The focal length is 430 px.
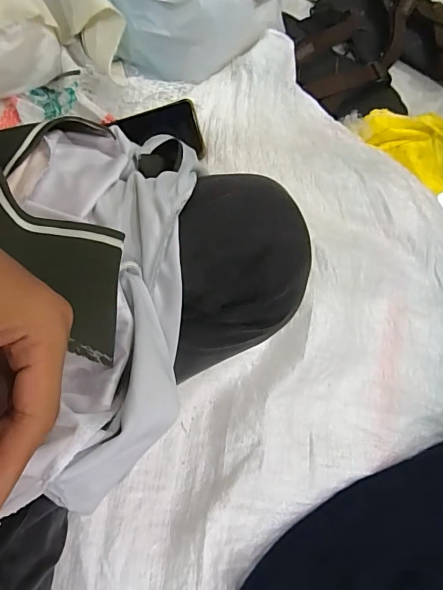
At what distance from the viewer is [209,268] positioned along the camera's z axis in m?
0.271

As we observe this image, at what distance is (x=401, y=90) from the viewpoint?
670 mm

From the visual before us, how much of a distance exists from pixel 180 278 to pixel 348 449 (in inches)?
11.32

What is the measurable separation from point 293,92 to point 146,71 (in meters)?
0.193

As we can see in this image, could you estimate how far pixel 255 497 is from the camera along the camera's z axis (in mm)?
418

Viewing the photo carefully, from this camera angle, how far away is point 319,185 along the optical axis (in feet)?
1.712

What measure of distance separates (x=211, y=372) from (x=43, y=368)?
30.3cm

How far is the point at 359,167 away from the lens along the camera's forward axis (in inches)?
21.45

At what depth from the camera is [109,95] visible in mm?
502

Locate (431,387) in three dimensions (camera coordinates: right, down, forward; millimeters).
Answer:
(215, 99, 496)

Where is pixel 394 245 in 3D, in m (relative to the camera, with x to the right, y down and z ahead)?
(0.192, -0.059, 0.532)

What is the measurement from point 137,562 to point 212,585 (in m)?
0.074

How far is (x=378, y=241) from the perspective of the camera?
528mm

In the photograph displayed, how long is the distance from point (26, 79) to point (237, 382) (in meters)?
0.439

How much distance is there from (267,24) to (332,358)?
1.337 ft

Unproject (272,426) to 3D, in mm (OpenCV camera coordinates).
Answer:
(44, 130, 437)

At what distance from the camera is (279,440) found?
43.6 cm

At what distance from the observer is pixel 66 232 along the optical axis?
26.8cm
